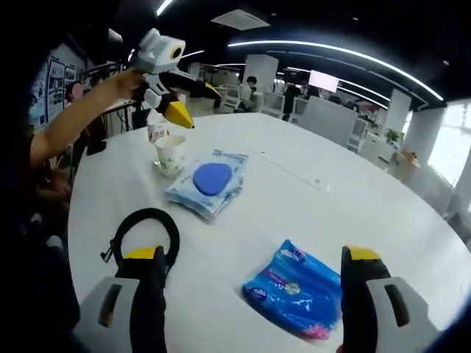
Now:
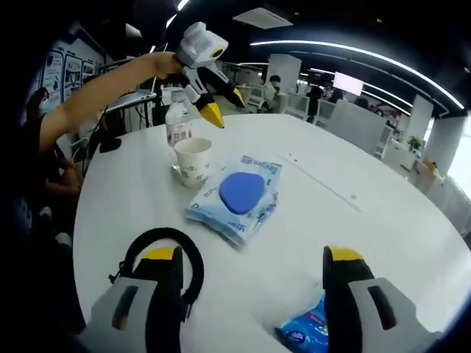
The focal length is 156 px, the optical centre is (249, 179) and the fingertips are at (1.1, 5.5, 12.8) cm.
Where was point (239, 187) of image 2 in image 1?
[210, 175]
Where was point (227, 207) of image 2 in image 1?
[199, 191]
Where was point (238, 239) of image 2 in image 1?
[208, 213]
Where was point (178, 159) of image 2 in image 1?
[158, 154]
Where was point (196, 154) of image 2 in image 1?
[173, 146]
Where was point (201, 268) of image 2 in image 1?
[177, 238]
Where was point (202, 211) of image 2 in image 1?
[178, 194]
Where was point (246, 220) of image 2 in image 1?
[215, 200]
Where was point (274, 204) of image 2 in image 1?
[239, 187]
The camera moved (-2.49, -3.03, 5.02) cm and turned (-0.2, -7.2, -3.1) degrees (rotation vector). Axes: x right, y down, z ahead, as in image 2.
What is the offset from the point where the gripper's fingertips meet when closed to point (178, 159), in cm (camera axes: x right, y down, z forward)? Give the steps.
Match in image 1: (158, 154)
Lens distortion: too large to triangulate
Depth ≈ 25.7 cm
Right of the camera ≈ -12.7 cm
Down from the camera ≈ -3.5 cm
Offset = (right, down, depth) - fingertips = (-12.7, -3.5, 25.7) - (1.1, 5.5, 12.8) = (-13.8, -9.0, 12.9) cm
Between the fingers? no
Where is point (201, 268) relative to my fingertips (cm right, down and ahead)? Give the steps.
Match in image 1: (177, 238)
Lens distortion: too large to triangulate
Depth ≈ 16.6 cm
Right of the camera ≈ -6.1 cm
Down from the camera ≈ 11.2 cm
Offset = (right, down, depth) - fingertips = (-6.1, 11.2, 16.6) - (1.1, 5.5, 12.8) = (-7.2, 5.7, 3.8) cm
Between the fingers? no
